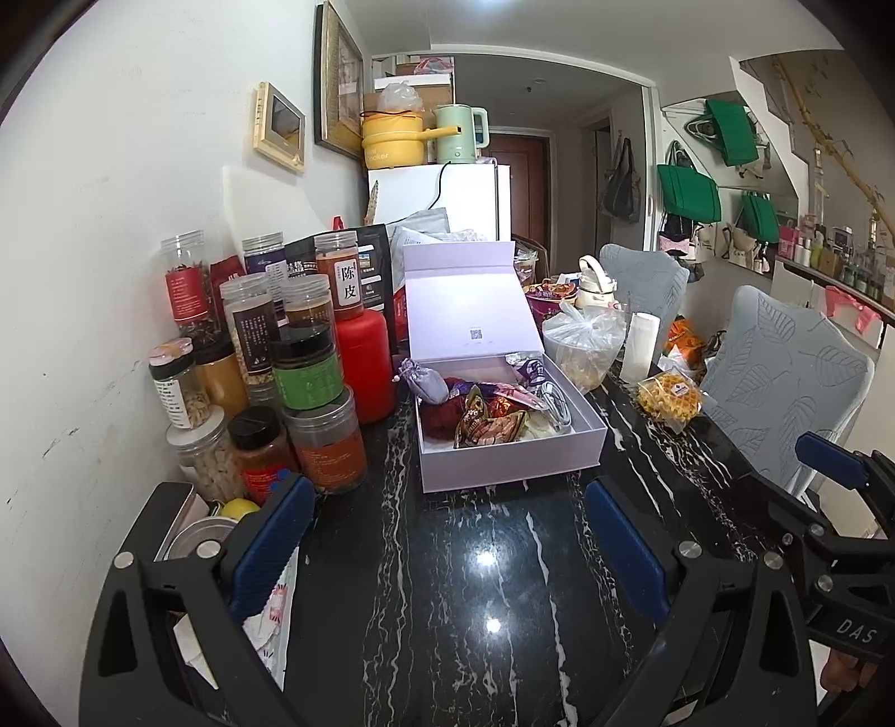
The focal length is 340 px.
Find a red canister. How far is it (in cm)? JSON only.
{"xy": [362, 336], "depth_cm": 43.9}
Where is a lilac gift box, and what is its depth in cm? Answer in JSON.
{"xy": [467, 306], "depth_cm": 60.5}
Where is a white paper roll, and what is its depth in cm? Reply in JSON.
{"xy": [644, 326], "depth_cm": 51.6}
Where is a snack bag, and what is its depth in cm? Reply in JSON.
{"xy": [669, 397], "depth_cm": 43.5}
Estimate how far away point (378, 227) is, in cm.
53.4
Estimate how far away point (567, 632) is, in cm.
21.6
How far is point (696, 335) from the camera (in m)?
1.83
